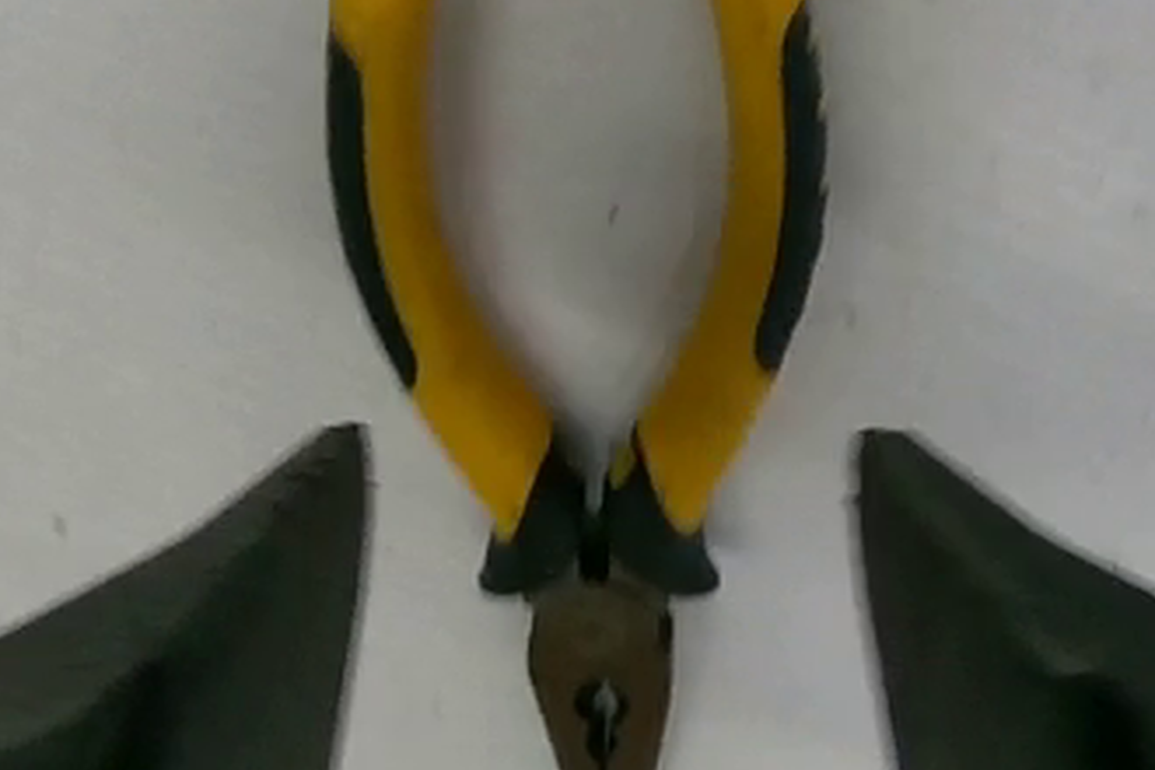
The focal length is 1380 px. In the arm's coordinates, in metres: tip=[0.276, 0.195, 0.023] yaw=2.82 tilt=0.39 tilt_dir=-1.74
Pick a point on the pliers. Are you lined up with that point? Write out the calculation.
Pliers: pixel (603, 554)
Going straight down, the gripper lands at: (627, 292)
Offset right in the picture ≈ -0.004 m
Offset up in the picture ≈ -0.039 m
Picture right, in the arm's axes = (cos(yaw), sin(yaw)) = (cos(2.82), sin(2.82)) = (-0.949, 0.316)
Picture up, in the arm's axes = (-sin(yaw), cos(yaw)) = (-0.316, -0.949)
Move = offset right · picture right + offset up · picture up = -0.004 · (-0.949, 0.316) + (-0.039) · (-0.316, -0.949) = (0.016, 0.036) m
Goal = tip + move = (0.276, 0.195) + (0.016, 0.036) = (0.292, 0.231) m
Length of the move = √(0.016² + 0.036²) = 0.039 m
Lined up (within 0.02 m)? 0.039 ≥ 0.02, so no
